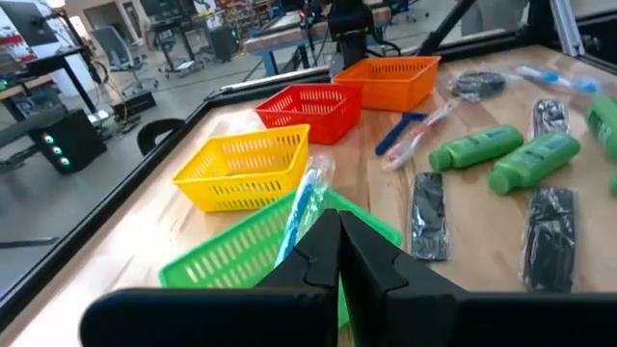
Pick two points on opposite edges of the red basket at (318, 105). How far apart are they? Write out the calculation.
Actual size ≈ 16.3 cm
Opposite edges: (255, 110), (358, 115)
Apparent size = √((358 − 255)² + (115 − 110)²) = 103 px
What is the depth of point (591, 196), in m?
0.271
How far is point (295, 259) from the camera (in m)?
0.069
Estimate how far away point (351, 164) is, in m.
0.406
